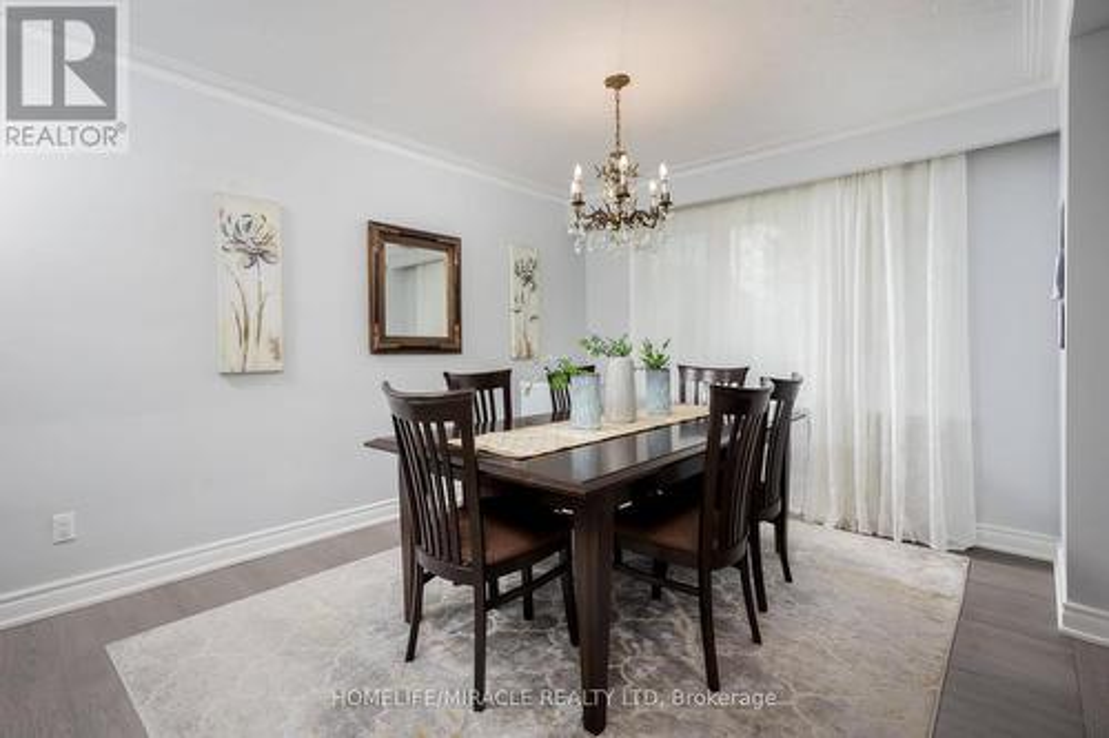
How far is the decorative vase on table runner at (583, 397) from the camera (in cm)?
228.5
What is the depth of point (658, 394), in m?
2.693
